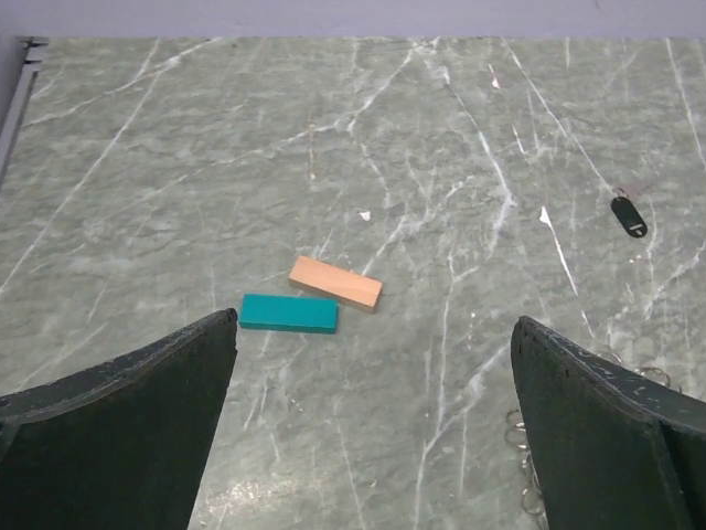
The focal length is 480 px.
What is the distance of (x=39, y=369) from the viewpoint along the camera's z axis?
37.1 centimetres

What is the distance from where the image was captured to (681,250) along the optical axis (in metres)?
0.444

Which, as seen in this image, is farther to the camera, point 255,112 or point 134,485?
point 255,112

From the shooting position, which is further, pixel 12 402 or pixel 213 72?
pixel 213 72

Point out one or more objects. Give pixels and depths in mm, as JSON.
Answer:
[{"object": "teal block", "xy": [289, 313], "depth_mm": 386}, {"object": "tan block", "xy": [337, 284], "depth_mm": 398}]

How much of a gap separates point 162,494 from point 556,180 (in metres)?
0.475

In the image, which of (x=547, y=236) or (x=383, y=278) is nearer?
(x=383, y=278)

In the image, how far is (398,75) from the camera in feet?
1.814

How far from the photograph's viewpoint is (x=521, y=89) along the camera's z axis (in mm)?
551

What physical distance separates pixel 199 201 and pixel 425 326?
23.7 cm

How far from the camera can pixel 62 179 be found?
0.460m

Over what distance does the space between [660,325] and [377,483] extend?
0.930ft

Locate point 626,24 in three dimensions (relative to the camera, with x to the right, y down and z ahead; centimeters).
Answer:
(36.5, -32.1, 60.5)

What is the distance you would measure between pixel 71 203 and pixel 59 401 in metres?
0.425

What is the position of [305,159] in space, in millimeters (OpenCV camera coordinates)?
(-47, -105, 483)

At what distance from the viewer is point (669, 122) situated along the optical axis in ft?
1.757

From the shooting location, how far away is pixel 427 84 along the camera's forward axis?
0.548 meters

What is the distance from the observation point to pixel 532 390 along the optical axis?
12.3 centimetres
